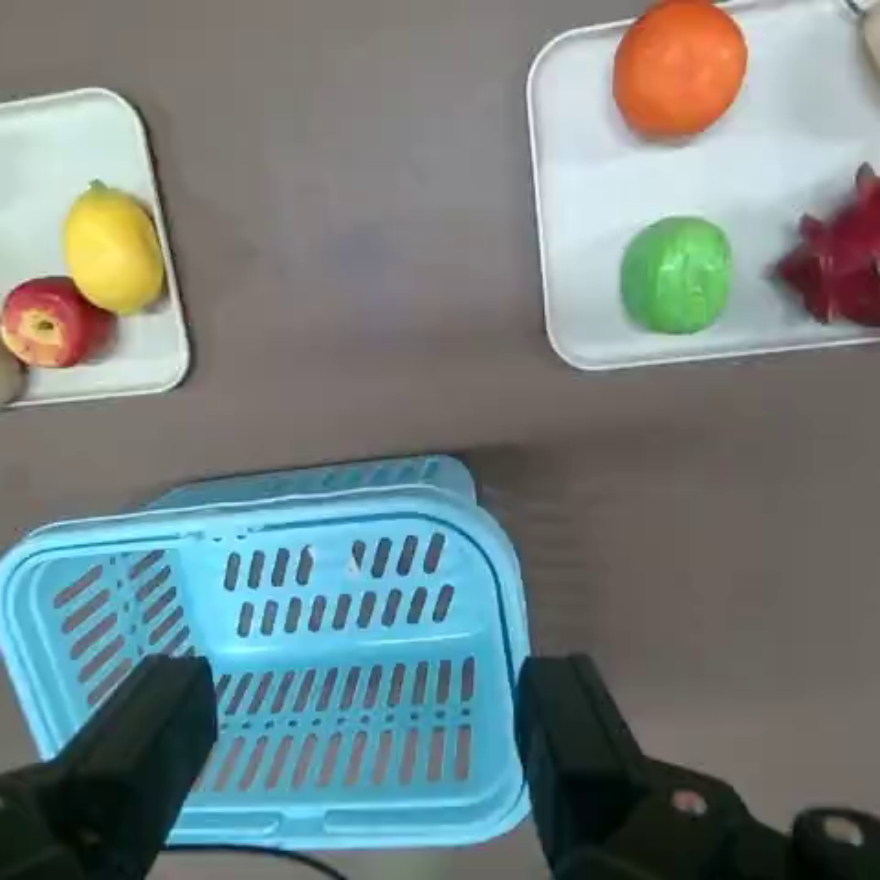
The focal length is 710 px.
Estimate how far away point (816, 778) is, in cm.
59.1
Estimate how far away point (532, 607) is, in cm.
57.7
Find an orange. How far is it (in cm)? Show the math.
Location: (681, 59)
Edge pixels: (615, 68), (745, 68)
Size in the image = 745 - 615 = 130 px
Actual size ≈ 7.1 cm
Depth = focal length * actual size / size in the image = 710 * 7.1 / 130 = 38.8 cm
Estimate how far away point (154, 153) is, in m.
0.508
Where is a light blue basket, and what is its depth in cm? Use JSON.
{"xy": [351, 596], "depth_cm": 59.5}
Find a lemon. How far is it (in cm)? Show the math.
Location: (110, 239)
Edge pixels: (92, 184), (131, 313)
Size in the image = sqrt((131 - 92)^2 + (313 - 184)^2) = 135 px
Actual size ≈ 8.9 cm
Depth = focal length * actual size / size in the image = 710 * 8.9 / 135 = 46.8 cm
